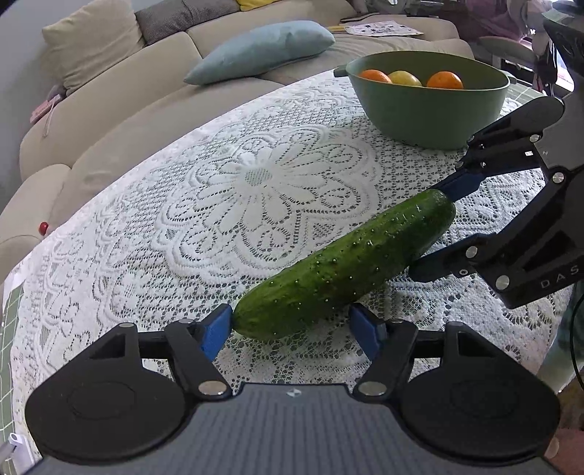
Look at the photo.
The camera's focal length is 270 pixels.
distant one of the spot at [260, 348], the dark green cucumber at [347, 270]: spot at [260, 348]
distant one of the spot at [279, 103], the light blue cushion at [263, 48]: light blue cushion at [263, 48]
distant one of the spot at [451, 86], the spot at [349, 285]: spot at [451, 86]
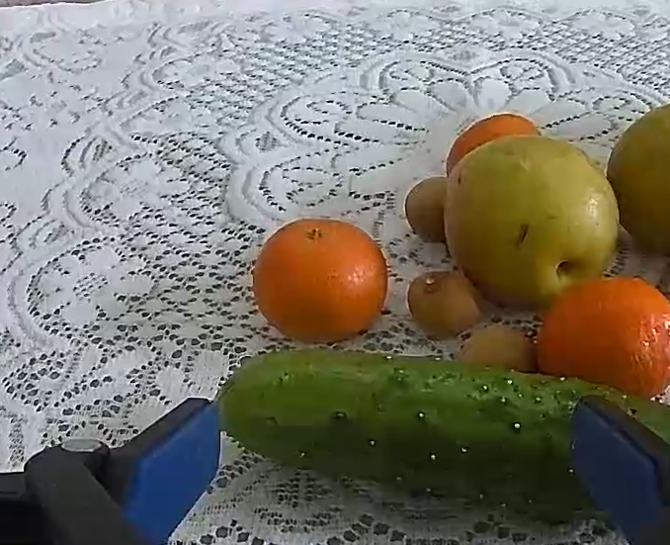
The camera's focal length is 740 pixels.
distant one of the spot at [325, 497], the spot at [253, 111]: spot at [253, 111]
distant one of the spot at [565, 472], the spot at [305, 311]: spot at [305, 311]
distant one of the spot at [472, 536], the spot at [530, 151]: spot at [530, 151]
